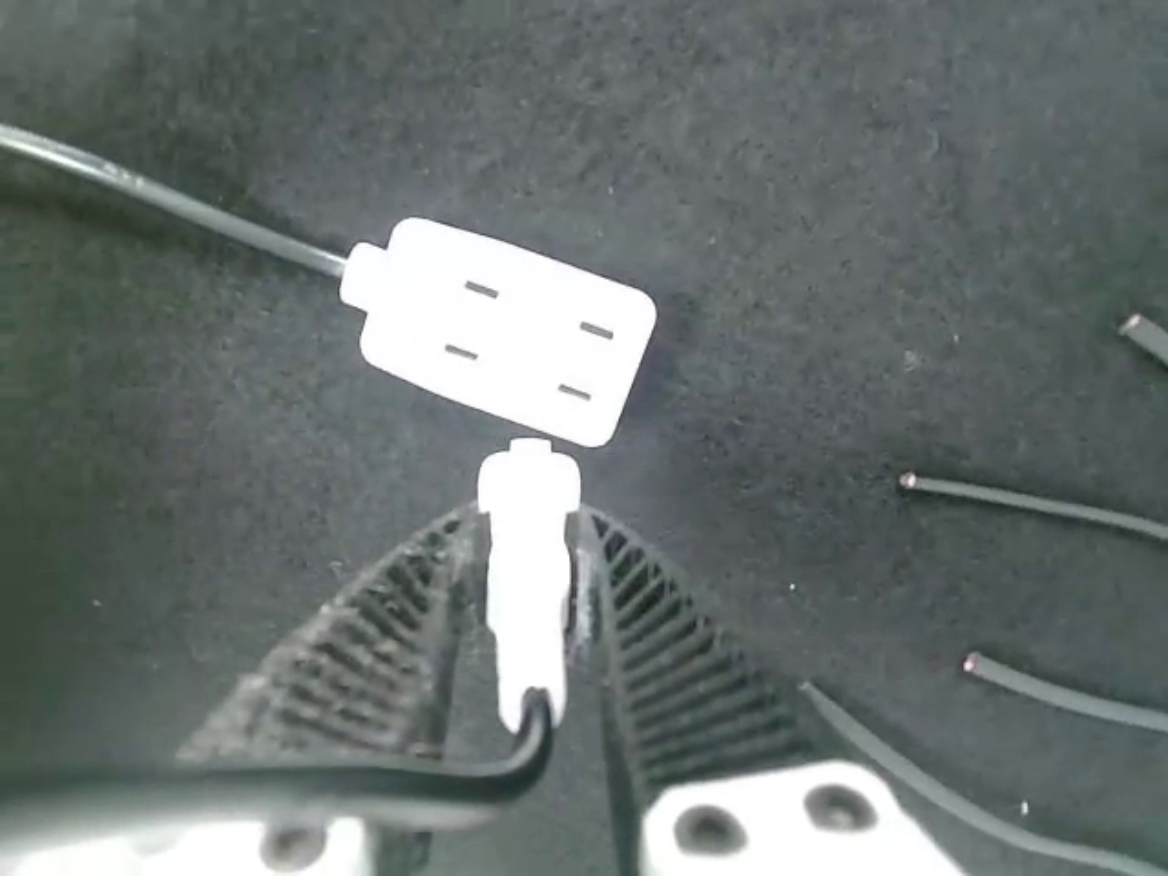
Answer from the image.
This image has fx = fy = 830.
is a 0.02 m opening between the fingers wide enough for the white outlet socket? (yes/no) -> no
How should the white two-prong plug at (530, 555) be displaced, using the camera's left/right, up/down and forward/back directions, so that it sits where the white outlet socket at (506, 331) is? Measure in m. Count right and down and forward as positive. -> [-0.006, -0.037, 0.026]
